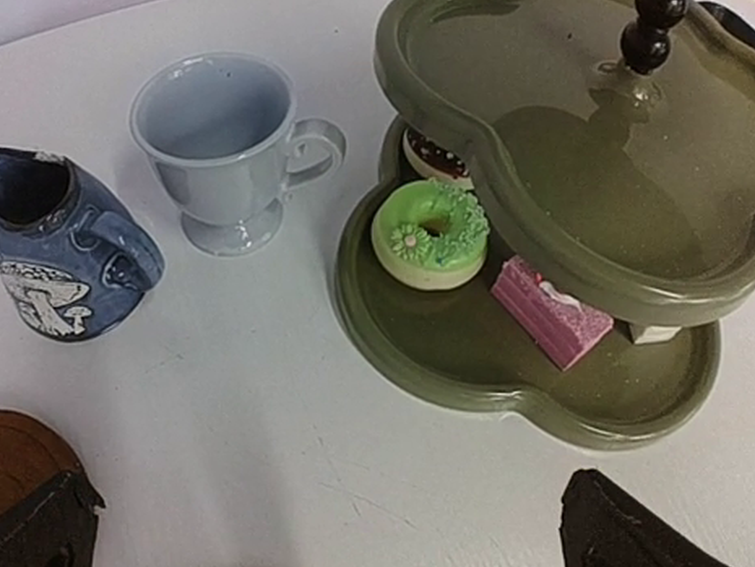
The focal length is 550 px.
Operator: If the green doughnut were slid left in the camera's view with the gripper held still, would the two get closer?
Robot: Yes
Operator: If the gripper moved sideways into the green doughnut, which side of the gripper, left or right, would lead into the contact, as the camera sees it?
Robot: Right
